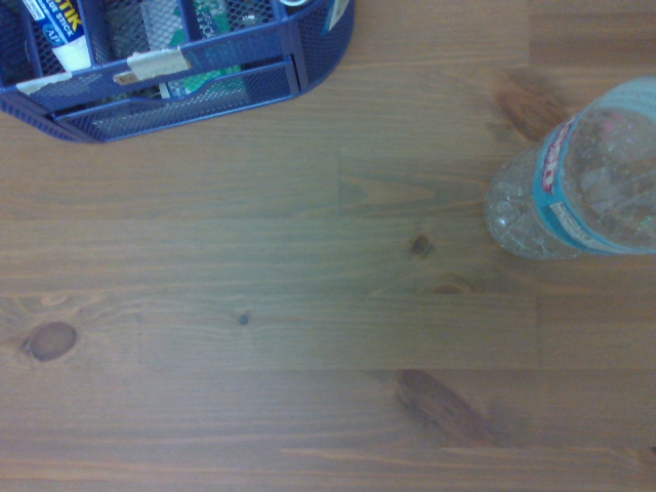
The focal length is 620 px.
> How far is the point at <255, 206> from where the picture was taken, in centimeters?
37
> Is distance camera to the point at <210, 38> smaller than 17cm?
no
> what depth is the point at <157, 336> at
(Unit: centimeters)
37
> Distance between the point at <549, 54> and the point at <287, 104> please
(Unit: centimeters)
16
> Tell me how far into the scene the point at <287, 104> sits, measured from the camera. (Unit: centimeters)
37
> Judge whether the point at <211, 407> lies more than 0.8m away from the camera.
no
